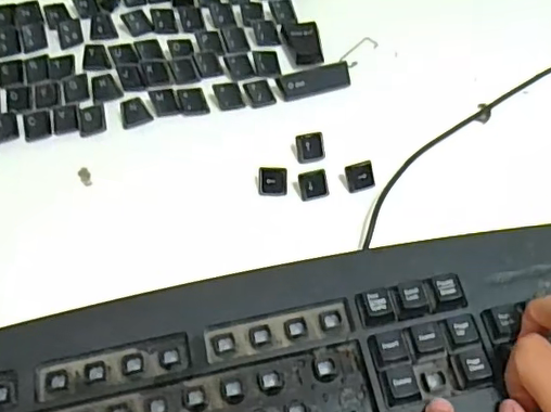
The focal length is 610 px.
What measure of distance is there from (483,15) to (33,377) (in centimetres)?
39.4

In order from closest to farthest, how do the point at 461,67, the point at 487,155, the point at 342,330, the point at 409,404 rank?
1. the point at 409,404
2. the point at 342,330
3. the point at 487,155
4. the point at 461,67

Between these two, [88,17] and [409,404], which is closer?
[409,404]

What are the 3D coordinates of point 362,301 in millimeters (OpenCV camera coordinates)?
(46, 50, 314)

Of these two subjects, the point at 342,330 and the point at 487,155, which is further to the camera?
the point at 487,155

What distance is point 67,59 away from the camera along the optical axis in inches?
17.53

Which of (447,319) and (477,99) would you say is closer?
(447,319)

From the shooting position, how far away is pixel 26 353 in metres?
0.31

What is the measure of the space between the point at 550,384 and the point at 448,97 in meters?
0.23

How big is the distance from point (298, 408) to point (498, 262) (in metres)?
0.14

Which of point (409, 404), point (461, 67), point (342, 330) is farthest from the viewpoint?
point (461, 67)

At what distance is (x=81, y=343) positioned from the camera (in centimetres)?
32.0

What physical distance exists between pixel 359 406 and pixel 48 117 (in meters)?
0.27

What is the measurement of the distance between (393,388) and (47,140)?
0.28 m

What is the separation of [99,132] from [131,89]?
3.9 centimetres

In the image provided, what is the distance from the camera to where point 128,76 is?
1.415 ft

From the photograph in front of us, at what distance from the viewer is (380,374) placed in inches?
11.61

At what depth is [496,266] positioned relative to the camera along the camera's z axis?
1.073ft

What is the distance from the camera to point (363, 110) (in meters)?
0.42

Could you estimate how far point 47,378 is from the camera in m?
0.31

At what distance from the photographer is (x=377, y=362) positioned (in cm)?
29.7

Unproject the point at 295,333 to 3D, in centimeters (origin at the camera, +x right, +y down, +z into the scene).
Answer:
(1.1, 6.7, 31.6)

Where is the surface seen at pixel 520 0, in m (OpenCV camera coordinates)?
(0.189, -0.159, 0.470)
